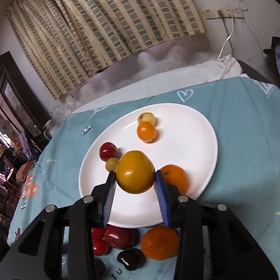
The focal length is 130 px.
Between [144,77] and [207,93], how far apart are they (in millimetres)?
796

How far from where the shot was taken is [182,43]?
2.309 feet

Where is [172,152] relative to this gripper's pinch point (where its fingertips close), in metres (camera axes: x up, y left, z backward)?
(0.016, -0.058, -0.091)

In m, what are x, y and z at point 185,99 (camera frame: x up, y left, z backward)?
(0.100, -0.113, -0.306)

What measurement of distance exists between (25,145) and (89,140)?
1860 millimetres

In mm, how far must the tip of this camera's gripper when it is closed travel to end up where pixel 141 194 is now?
75

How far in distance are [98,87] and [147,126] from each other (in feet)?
3.335

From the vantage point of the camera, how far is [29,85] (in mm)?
1100

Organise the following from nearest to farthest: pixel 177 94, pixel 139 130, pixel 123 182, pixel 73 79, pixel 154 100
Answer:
pixel 123 182, pixel 139 130, pixel 177 94, pixel 154 100, pixel 73 79

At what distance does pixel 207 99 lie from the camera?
0.259m

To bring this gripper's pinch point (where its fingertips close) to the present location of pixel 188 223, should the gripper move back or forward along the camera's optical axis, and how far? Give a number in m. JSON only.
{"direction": "back", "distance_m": 0.074}

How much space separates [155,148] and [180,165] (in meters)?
0.063

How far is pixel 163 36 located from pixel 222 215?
94.1 centimetres

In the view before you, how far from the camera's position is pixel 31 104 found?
1.109 m

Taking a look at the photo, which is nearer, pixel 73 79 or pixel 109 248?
pixel 109 248

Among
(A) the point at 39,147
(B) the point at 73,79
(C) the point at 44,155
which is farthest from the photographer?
(A) the point at 39,147

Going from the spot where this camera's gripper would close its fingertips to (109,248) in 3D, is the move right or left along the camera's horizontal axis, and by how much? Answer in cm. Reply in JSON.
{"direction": "left", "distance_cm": 4.2}

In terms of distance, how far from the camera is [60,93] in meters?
1.074

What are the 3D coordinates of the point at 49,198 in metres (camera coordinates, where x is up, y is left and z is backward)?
(-0.162, 0.248, -0.275)

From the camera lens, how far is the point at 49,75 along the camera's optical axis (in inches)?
37.84

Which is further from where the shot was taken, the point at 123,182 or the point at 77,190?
the point at 77,190

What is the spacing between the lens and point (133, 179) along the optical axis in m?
0.108

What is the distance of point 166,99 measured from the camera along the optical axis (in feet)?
1.118

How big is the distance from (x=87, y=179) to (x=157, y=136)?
0.162 meters

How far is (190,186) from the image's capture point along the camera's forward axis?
157 millimetres

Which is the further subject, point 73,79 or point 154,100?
point 73,79

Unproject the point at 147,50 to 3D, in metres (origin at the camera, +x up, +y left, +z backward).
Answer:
(0.642, -0.059, -0.791)
